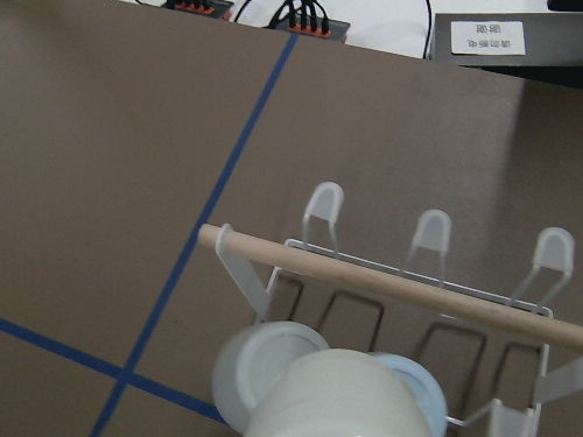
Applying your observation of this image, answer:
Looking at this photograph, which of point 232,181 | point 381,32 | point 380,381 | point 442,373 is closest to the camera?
point 380,381

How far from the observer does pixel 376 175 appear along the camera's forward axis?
51.9cm

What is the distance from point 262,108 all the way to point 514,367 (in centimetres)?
34.1

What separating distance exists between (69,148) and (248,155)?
198 millimetres

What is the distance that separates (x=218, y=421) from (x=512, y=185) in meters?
0.332

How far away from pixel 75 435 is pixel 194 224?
206mm

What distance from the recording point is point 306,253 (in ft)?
1.016

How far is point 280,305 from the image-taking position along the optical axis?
476 mm

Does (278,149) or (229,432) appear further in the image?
(278,149)

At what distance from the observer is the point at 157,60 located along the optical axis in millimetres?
614

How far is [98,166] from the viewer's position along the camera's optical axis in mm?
562

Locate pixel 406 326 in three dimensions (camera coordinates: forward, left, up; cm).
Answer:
(45.5, -9.6, -9.1)

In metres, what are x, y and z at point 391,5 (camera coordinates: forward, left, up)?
(0.742, -0.139, 0.297)

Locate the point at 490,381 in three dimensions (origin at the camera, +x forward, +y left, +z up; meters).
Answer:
(0.430, -0.157, -0.129)

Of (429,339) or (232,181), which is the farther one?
(232,181)

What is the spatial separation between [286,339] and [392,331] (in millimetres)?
176

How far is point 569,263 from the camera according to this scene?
0.995 ft

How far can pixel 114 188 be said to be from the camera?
0.548 meters

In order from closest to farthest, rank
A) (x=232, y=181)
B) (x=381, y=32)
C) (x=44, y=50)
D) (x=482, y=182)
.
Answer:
(x=482, y=182)
(x=232, y=181)
(x=44, y=50)
(x=381, y=32)

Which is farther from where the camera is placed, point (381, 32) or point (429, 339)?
point (381, 32)

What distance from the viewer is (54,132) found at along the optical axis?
0.588 m

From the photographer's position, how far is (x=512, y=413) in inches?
10.65

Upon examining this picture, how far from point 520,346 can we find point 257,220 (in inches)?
9.90
